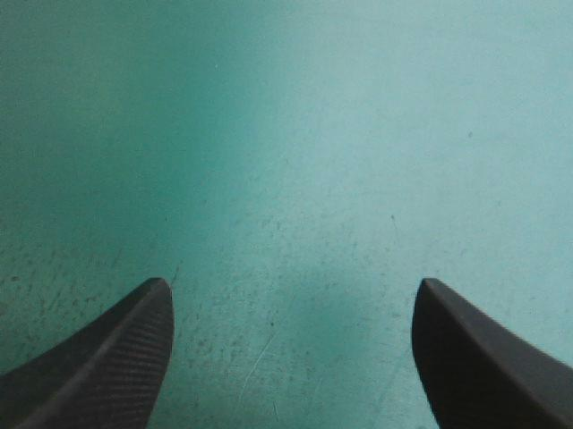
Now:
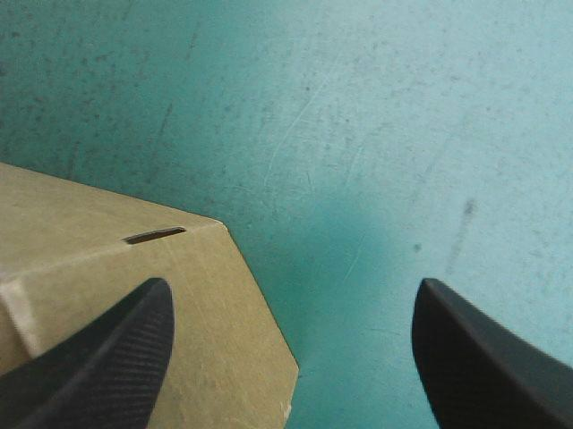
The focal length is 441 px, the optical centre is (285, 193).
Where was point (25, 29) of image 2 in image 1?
[22, 276]
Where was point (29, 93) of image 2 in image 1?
[21, 334]
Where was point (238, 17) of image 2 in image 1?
[208, 264]
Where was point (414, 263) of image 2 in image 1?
out of view
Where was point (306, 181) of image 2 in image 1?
[270, 413]
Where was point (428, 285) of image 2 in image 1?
on the gripper
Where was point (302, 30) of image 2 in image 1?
[262, 275]
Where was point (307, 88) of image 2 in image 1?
[268, 325]
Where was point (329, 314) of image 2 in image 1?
out of view
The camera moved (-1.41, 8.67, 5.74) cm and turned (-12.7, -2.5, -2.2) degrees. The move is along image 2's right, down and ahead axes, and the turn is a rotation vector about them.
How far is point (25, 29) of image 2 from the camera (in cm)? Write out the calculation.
Same point in image 1: (22, 276)
Lens distortion: small
Without the rotation = (22, 276) rotated by (12.7, 2.5, 2.2) degrees = (50, 167)
Shift in y = 167 − 29 = 138 px
Pixels from centre = 167 − 193 = -26 px
Depth = (focal length × move down − pixels from centre × move ahead) / shift = (441 × 8.67 − (-26) × 5.74) / 138 = (3823.47 − (-149.24)) / 138 = 3972.71 / 138 = 28.8 cm
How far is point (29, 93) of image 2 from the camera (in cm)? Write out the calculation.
Same point in image 1: (21, 334)
Lens distortion: small
Without the rotation = (21, 334) rotated by (12.7, 2.5, 2.2) degrees = (54, 221)
Shift in y = 221 − 93 = 128 px
Pixels from centre = 221 − 193 = 28 px
Depth = (focal length × move down − pixels from centre × move ahead) / shift = (441 × 8.67 − 28 × 5.74) / 128 = (3823.47 − 160.72) / 128 = 3662.75 / 128 = 28.6 cm
